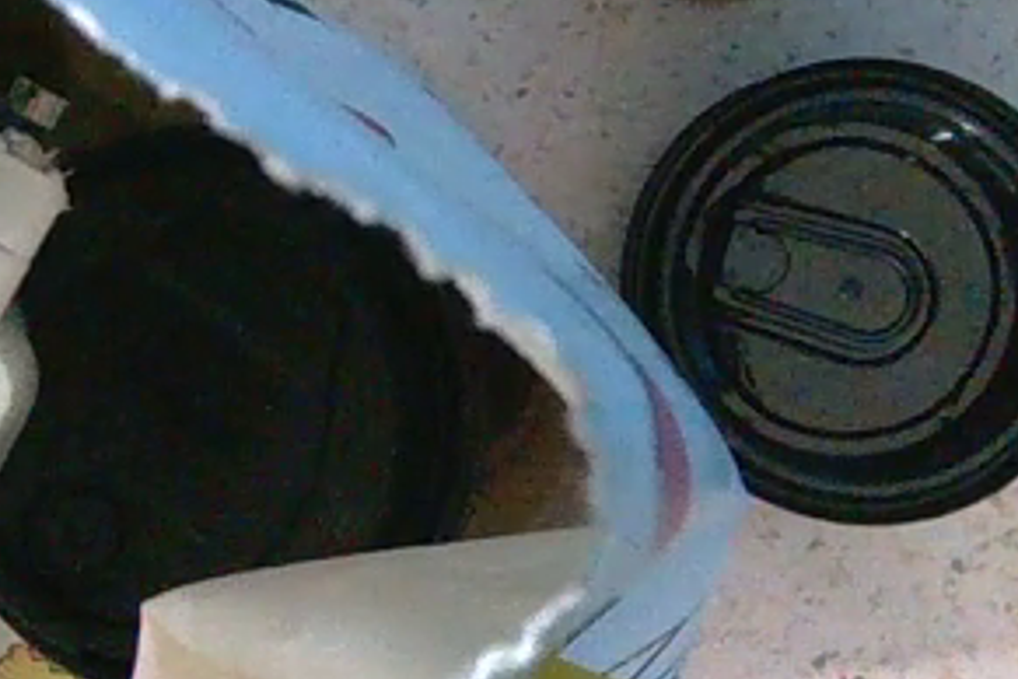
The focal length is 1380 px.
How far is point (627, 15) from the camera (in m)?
0.311
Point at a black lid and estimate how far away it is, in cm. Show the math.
Pixel: (865, 250)
Edge pixels: (753, 85), (1008, 482)
Size in the image = sqrt((1008 - 753)^2 + (482 - 85)^2) = 472 px
Real size: about 8.9 cm
Distance = focal length * real size / size in the image = 1380 * 8.9 / 472 = 26.0 cm
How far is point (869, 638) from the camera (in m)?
0.301
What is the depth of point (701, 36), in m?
0.310
